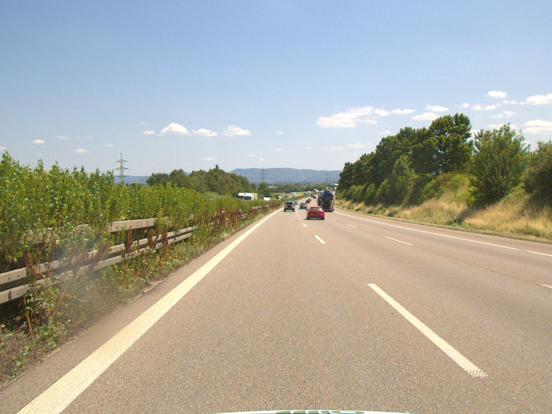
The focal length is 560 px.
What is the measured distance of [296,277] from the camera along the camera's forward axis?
12.1 m

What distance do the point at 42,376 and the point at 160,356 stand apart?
1.13 m

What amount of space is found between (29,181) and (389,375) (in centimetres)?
465

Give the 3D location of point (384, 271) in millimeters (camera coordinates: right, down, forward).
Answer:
(2593, 1469, 13282)

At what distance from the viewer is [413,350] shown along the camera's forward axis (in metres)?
5.95

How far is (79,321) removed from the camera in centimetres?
696

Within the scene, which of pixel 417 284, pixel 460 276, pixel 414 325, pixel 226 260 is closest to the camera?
pixel 414 325

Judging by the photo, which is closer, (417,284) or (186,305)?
(186,305)

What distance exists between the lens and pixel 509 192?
146ft

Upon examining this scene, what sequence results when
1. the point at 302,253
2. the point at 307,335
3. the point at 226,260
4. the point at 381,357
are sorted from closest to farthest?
the point at 381,357 < the point at 307,335 < the point at 226,260 < the point at 302,253

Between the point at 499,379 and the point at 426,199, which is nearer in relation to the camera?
the point at 499,379

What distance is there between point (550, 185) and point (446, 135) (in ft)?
136

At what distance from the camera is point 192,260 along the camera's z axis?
592 inches

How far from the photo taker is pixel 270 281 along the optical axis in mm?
11269

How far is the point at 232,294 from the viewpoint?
9.56m

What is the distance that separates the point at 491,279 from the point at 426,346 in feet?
22.3

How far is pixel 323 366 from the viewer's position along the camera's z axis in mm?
5385

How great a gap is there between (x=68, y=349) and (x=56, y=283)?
1.05 metres

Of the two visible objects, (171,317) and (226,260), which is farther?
(226,260)

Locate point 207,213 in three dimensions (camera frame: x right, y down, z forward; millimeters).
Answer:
(-2759, 229, 22687)

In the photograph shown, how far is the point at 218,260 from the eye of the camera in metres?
15.2

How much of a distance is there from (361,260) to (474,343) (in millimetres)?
9584

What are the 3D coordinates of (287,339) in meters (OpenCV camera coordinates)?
(0.14, 1.45, 6.42)
